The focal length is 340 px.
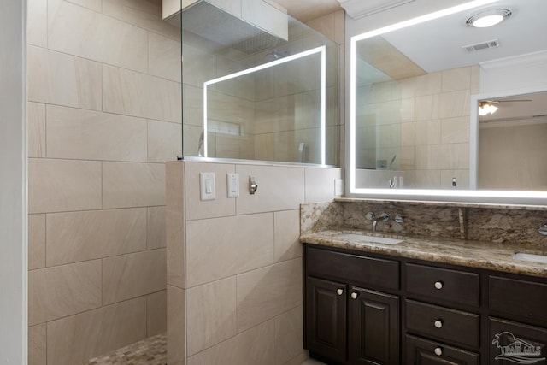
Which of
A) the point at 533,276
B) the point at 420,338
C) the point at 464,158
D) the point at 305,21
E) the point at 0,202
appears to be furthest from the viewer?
the point at 305,21

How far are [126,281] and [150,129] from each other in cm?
110

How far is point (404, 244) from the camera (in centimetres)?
197

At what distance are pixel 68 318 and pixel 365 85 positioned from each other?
256cm

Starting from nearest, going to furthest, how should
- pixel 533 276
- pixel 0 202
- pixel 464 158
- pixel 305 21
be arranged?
pixel 0 202 → pixel 533 276 → pixel 464 158 → pixel 305 21

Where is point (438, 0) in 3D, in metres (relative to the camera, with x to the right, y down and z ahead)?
(1.06, -1.18, 2.18)

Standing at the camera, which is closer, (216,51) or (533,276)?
(533,276)

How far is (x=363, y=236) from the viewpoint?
7.66ft

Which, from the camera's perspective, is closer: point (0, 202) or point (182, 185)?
point (0, 202)

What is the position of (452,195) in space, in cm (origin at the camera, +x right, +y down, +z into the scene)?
(114, 8, 215)

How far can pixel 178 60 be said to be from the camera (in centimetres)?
267

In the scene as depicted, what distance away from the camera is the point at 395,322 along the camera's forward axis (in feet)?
6.00

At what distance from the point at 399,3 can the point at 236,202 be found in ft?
5.84

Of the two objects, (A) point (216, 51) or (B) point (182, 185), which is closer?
(B) point (182, 185)

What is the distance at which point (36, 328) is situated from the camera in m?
1.95

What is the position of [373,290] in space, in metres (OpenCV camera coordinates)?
(0.56, 0.61, 1.91)

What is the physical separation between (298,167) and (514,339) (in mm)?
1392

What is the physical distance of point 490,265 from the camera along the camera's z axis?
1.54 m

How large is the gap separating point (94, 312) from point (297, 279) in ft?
4.42

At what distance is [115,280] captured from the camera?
2303 millimetres

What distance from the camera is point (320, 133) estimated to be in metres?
2.51

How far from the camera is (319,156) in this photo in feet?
8.11

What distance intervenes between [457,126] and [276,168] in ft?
3.93
